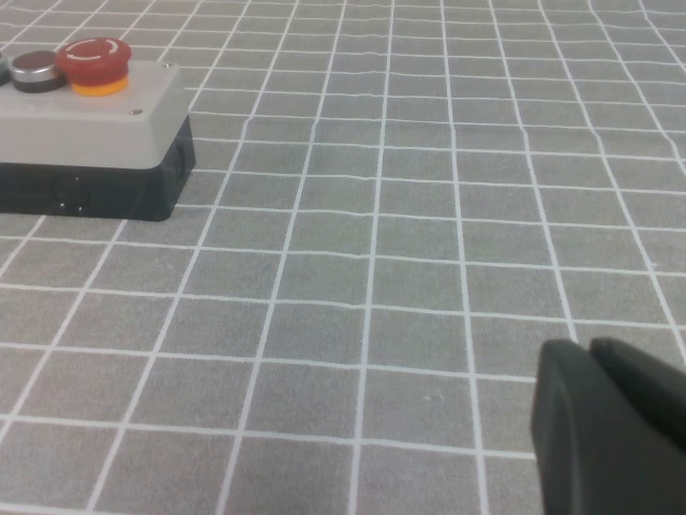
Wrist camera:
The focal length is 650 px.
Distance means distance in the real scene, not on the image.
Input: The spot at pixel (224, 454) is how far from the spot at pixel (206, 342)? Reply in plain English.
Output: The vector from the spot at pixel (206, 342) to the spot at pixel (224, 454) has a length of 6.2 cm.
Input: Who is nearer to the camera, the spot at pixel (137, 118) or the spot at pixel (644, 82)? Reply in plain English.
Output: From the camera's viewpoint, the closer of the spot at pixel (137, 118) and the spot at pixel (644, 82) is the spot at pixel (137, 118).
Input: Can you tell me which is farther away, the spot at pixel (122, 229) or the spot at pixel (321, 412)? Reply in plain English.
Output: Of the spot at pixel (122, 229) and the spot at pixel (321, 412), the one with the larger depth is the spot at pixel (122, 229).
